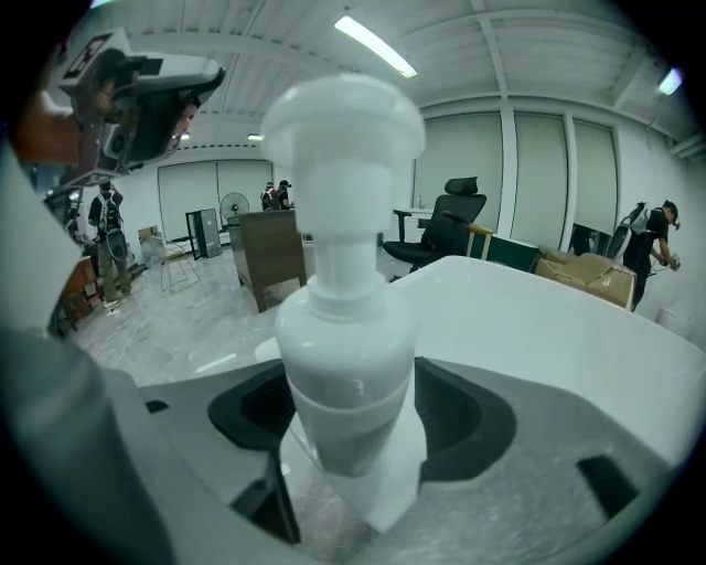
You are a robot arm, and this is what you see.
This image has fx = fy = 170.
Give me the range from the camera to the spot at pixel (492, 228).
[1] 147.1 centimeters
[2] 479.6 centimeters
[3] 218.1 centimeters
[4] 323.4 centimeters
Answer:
3
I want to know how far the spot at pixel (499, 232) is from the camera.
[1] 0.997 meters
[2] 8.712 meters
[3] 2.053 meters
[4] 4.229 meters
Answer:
3
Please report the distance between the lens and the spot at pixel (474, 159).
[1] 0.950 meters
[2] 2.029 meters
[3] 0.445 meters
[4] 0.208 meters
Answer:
2
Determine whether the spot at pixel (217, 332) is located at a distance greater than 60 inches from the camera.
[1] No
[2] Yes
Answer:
1
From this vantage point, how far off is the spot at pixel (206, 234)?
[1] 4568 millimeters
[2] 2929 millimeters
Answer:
2
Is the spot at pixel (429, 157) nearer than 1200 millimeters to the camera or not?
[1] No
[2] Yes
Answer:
1
